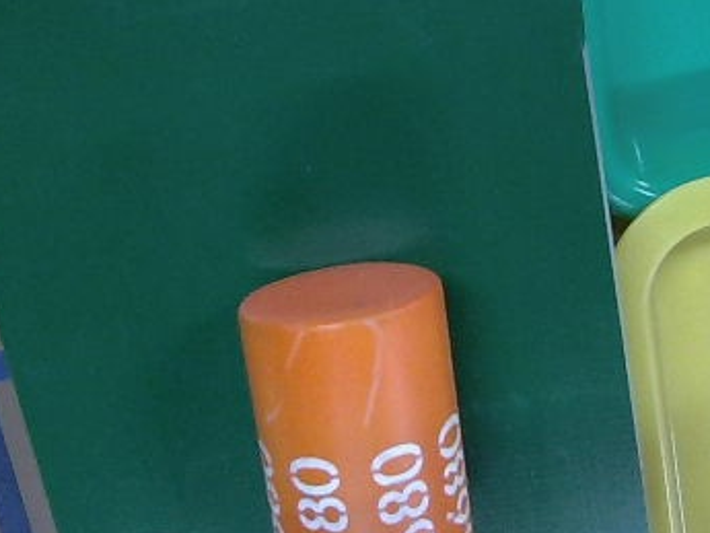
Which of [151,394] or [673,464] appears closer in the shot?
[151,394]

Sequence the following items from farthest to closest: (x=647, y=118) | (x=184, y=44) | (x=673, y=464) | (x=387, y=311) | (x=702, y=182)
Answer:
(x=673, y=464) > (x=647, y=118) > (x=702, y=182) > (x=184, y=44) > (x=387, y=311)

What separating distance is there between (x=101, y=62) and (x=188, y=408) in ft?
0.280

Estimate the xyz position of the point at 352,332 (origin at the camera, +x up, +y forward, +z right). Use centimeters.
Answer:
(-1.3, 19.0, 0.0)

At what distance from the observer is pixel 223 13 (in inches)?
8.46

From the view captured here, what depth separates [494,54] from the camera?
0.219 meters

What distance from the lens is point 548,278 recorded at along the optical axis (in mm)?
234

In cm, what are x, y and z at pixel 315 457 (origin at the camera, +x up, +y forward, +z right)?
(-3.8, 19.6, -0.8)

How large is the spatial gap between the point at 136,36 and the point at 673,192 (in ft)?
0.506

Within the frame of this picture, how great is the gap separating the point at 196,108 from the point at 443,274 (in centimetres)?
7.1

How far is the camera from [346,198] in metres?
0.227

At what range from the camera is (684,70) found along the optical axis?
28.9cm

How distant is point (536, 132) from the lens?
0.224 meters

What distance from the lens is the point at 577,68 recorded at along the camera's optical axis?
22.0 centimetres

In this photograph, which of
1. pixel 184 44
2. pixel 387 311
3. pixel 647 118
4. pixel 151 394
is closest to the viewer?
pixel 387 311

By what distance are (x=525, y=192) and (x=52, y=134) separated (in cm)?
11.1

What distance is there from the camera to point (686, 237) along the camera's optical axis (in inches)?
11.89

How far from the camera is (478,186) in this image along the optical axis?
8.94 inches

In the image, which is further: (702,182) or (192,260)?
(702,182)

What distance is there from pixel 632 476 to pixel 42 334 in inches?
5.98

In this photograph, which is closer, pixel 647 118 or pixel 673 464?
pixel 647 118

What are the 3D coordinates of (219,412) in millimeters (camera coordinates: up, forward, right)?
(-36, 240, -33)

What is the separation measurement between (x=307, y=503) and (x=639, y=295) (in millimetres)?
127
